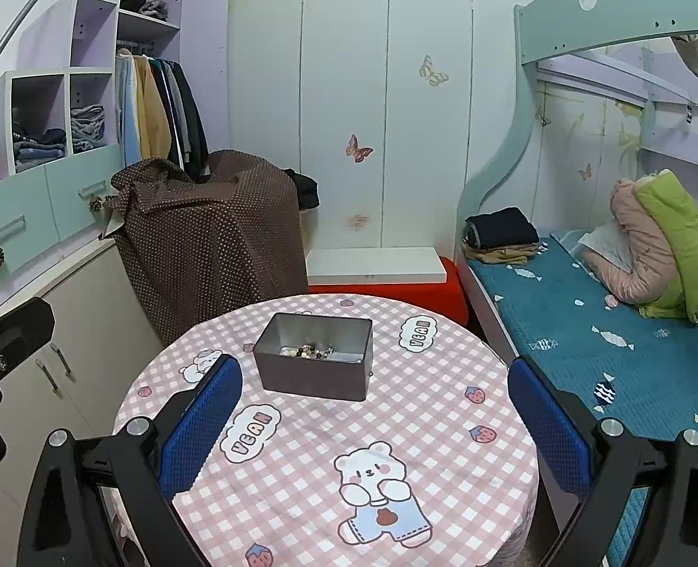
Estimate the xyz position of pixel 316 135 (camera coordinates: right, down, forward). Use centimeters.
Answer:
(-16.0, -67.5, 142.1)

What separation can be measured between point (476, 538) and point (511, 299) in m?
1.00

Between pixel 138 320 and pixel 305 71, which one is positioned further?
pixel 305 71

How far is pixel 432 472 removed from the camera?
304 mm

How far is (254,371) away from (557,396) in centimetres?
44.4

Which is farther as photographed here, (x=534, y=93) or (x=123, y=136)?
(x=534, y=93)

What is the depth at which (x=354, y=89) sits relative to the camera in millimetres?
1308

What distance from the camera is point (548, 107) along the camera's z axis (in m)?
1.24

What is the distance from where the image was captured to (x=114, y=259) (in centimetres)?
87.3

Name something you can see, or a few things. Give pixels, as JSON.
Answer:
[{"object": "jewelry", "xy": [310, 351]}]

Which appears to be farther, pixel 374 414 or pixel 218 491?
pixel 374 414

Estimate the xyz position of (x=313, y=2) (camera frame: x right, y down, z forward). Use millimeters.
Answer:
(-193, -1268, 1106)

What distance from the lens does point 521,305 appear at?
1.05 m

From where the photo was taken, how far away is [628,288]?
93.8 centimetres

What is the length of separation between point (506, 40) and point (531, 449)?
1641mm

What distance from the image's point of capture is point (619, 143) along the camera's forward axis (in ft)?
4.11

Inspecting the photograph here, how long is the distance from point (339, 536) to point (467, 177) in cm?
153.7

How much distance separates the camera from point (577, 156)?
4.365 ft
